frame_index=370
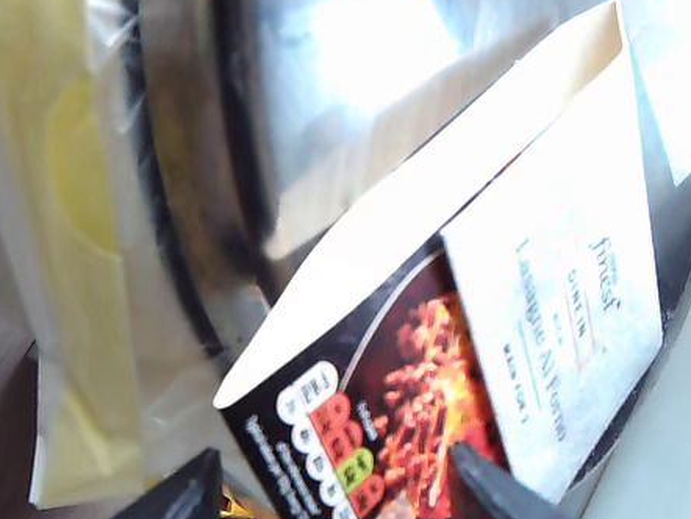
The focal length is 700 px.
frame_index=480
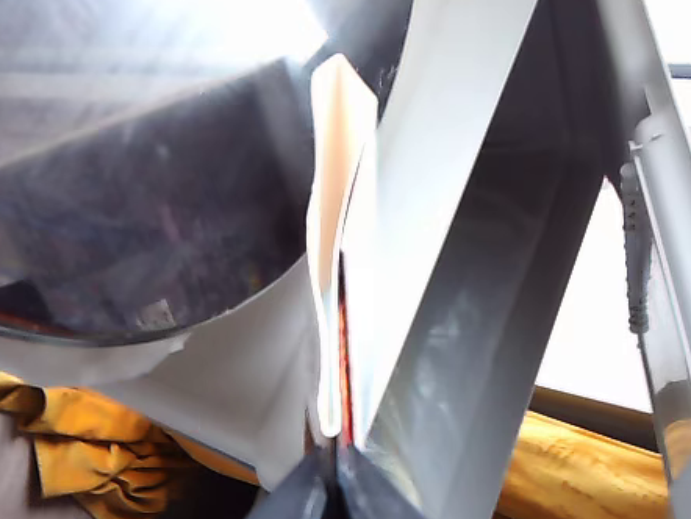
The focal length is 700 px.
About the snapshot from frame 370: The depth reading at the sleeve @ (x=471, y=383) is 0.145 m.
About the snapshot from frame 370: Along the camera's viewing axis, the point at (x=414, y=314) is 0.129 m out.
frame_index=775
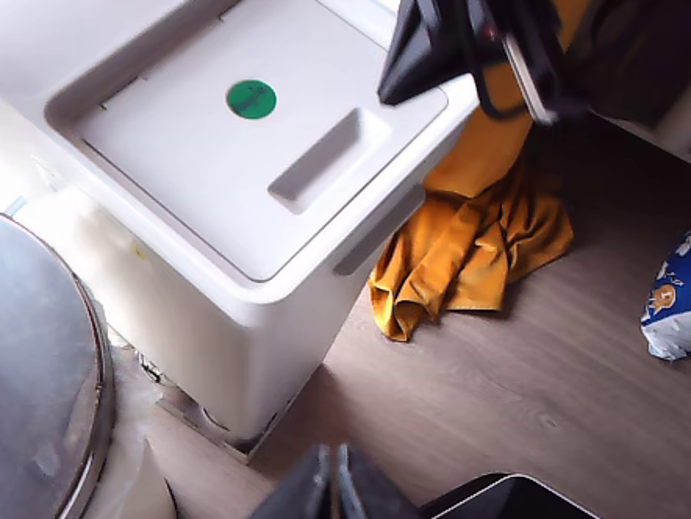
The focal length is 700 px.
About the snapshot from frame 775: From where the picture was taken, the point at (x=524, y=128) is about 1.086 m away.
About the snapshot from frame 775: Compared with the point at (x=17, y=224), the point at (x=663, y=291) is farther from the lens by 0.788 m.
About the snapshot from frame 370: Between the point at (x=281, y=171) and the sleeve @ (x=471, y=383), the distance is 0.058 m.
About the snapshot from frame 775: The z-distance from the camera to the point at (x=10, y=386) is 0.396 m.
